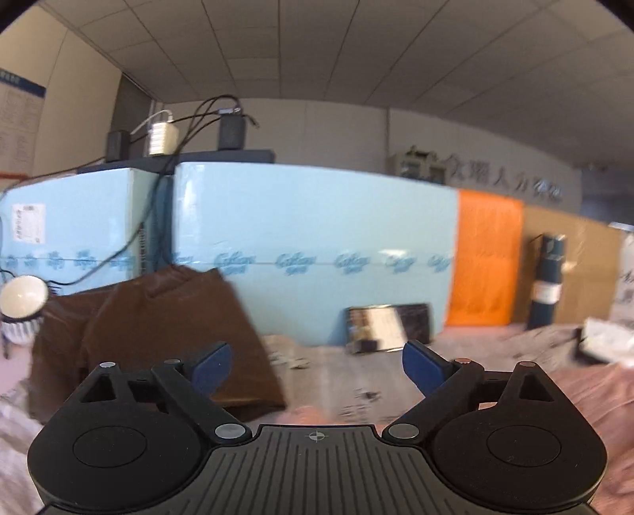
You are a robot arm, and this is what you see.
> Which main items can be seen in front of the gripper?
Blue panels, brown cloth, orange panel, dark cylinder, cables
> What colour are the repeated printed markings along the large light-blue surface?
Blue
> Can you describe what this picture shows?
A black two-fingered gripper with blue pads faces a cluttered surface with a brown cloth and a dark cylinder, in front of light-blue, orange and tan panels in an indoor room.
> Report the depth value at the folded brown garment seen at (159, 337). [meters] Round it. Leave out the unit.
0.3
